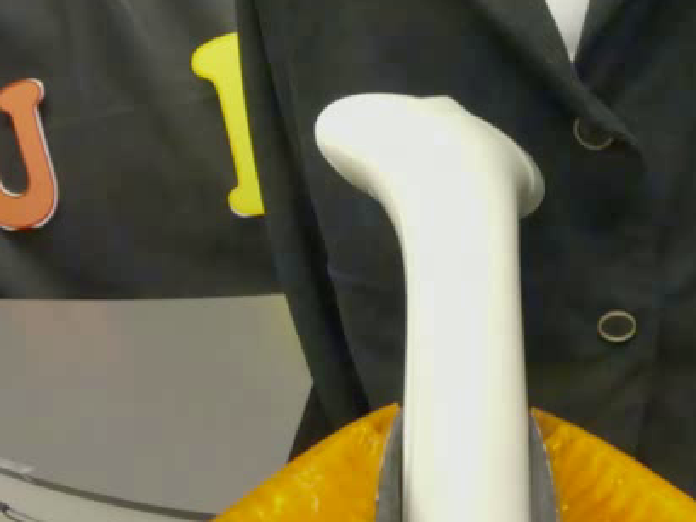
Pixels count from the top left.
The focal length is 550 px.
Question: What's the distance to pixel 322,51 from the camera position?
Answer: Around 27.8 cm.

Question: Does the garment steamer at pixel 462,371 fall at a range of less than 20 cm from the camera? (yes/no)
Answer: yes

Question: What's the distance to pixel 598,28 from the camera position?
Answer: Estimated at 23.0 cm.

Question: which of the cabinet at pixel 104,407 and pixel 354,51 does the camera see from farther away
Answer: My answer is the cabinet at pixel 104,407.

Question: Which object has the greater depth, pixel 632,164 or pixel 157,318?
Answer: Pixel 157,318.

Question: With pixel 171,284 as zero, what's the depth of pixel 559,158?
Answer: Around -68.6 cm, I think.

